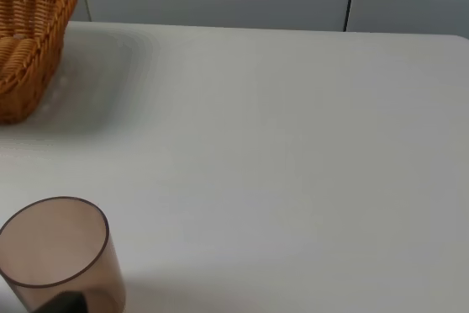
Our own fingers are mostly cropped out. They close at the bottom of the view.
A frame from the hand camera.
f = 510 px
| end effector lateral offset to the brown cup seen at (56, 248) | Left by 15 centimetres. |
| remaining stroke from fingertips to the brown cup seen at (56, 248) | 23 centimetres. |
